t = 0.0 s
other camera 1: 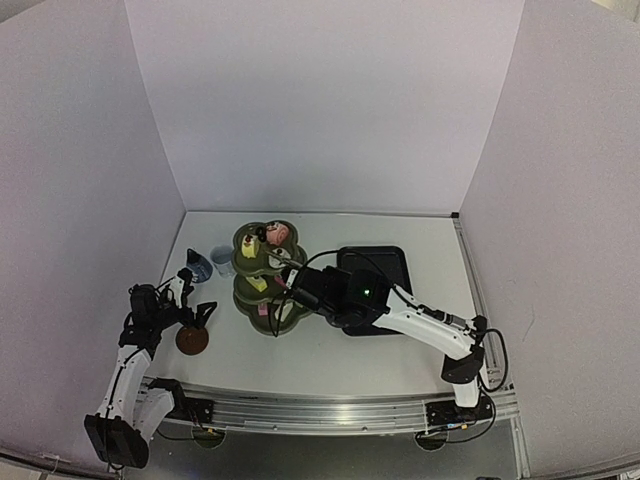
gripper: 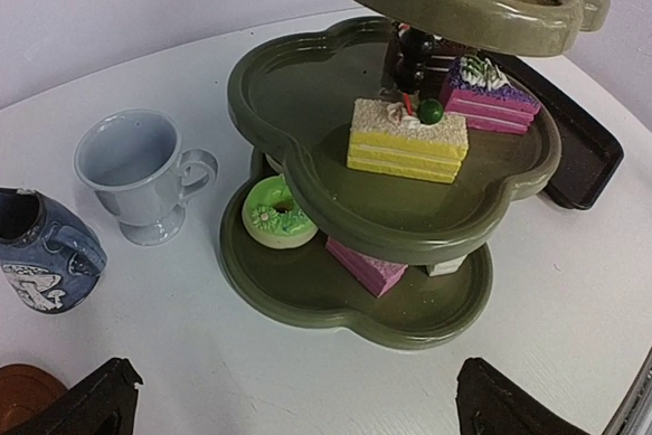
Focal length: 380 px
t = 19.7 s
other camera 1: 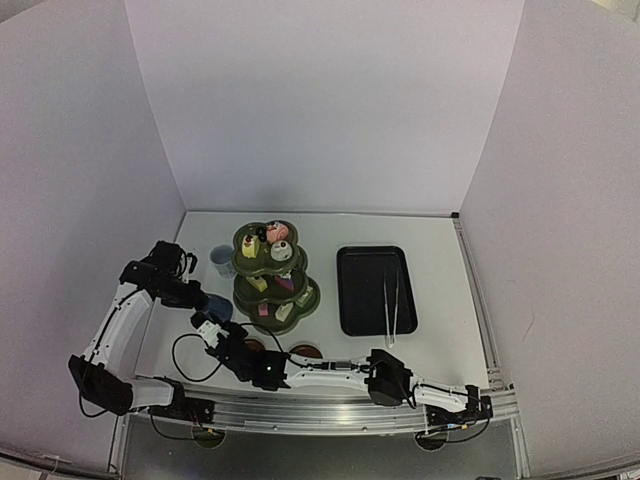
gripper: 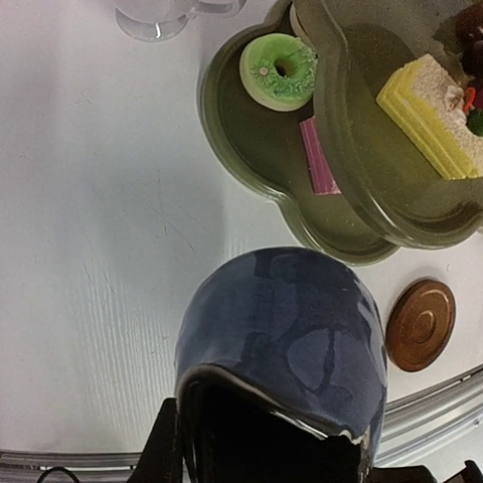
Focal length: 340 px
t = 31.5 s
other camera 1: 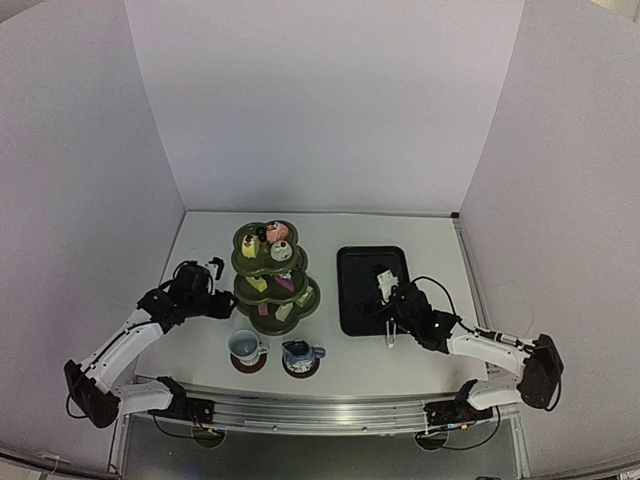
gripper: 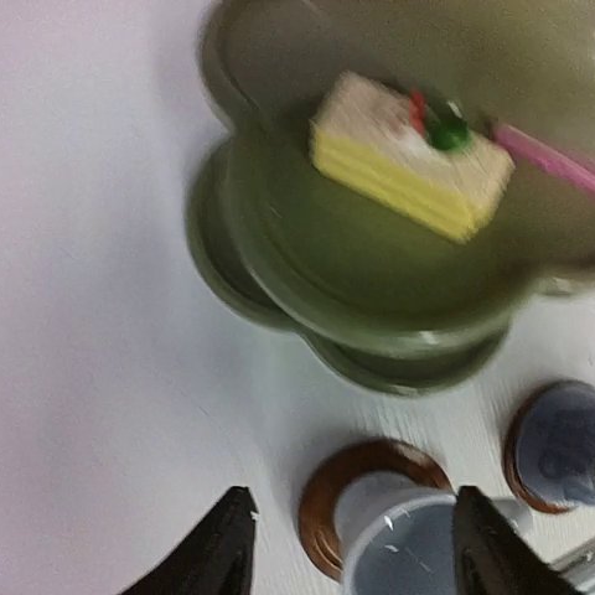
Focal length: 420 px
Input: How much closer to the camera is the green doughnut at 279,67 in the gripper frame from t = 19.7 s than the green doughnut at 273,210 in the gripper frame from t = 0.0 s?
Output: 54 millimeters
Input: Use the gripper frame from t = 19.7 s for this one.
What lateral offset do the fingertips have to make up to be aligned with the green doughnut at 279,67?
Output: right: 70 millimeters
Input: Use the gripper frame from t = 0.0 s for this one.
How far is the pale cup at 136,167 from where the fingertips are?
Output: 278 millimeters
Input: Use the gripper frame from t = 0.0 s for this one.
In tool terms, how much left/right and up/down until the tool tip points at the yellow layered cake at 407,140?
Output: right: 57 millimeters, up: 28 millimeters
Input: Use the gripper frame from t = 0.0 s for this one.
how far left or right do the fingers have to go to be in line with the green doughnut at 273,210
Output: left: 21 millimeters
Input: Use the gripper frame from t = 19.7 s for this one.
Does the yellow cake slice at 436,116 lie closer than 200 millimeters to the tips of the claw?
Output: yes
